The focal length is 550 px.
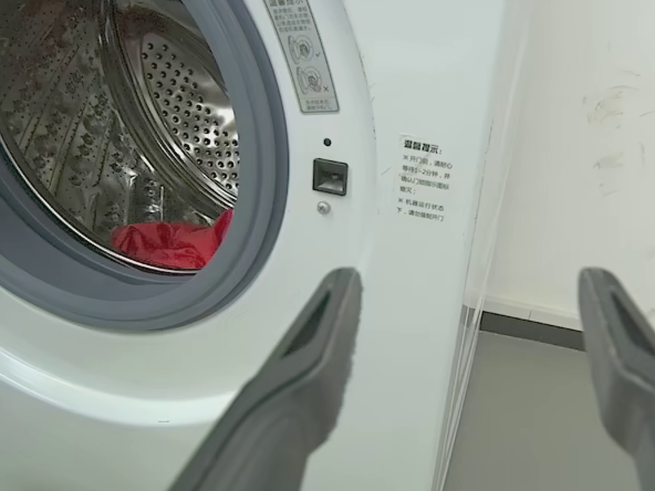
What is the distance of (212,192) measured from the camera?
2.899 feet

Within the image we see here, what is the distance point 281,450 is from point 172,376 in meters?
0.444

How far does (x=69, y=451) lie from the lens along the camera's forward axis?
561 millimetres

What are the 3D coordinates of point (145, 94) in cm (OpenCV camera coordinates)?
(-25.1, -21.5, 85.7)

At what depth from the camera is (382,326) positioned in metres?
0.372

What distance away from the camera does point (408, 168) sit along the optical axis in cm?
31.9

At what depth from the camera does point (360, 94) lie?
331mm

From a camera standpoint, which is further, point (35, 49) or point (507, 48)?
point (35, 49)

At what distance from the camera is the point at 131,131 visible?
2.755 feet

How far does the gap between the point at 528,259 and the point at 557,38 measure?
0.376 m

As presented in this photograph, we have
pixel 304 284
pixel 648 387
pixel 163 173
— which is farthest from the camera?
pixel 163 173

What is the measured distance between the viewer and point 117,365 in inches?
20.28

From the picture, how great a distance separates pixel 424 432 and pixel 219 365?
0.176m

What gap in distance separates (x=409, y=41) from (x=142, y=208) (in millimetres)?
591

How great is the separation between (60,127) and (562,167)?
0.709 meters

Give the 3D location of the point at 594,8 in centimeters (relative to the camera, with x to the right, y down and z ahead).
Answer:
(38.6, -35.4, 74.2)

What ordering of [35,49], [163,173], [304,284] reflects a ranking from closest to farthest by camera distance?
[304,284] → [35,49] → [163,173]

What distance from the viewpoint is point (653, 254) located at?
840 millimetres

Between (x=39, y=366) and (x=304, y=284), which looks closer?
(x=304, y=284)

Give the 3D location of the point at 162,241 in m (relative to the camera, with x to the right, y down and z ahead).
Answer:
(-0.168, -0.004, 0.630)

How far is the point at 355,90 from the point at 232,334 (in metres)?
0.221

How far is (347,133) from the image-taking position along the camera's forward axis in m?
0.345

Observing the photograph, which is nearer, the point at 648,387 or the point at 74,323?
the point at 648,387
